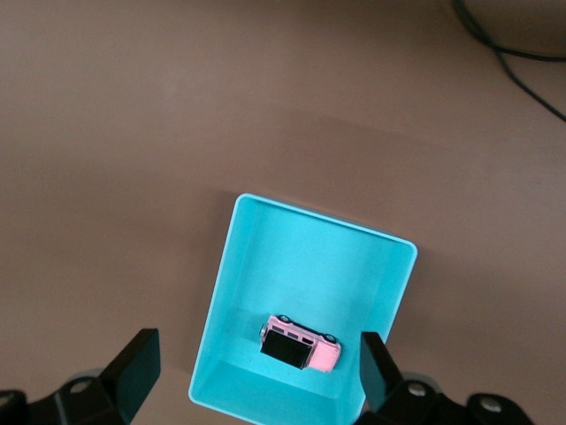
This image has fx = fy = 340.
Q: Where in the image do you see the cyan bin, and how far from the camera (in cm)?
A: 305,243, 53.4cm
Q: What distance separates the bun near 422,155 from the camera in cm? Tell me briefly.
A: I can't find the bun in this picture.
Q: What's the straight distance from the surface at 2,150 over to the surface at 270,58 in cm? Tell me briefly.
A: 49.3cm
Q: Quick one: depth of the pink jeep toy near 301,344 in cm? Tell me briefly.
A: I'd say 50.6cm.
